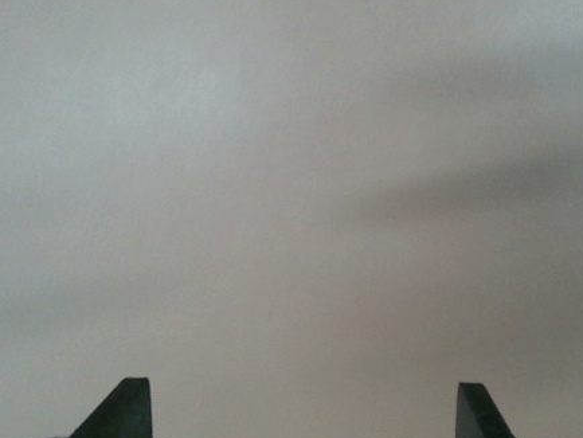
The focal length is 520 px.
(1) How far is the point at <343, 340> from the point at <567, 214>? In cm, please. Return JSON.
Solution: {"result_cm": 22.6}
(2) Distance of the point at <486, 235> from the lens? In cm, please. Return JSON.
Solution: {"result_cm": 43.7}
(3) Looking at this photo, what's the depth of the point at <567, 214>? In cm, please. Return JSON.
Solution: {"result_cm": 42.6}
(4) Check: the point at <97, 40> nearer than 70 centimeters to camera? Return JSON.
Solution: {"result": true}
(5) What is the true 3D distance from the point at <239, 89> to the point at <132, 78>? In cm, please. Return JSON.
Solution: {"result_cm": 8.7}
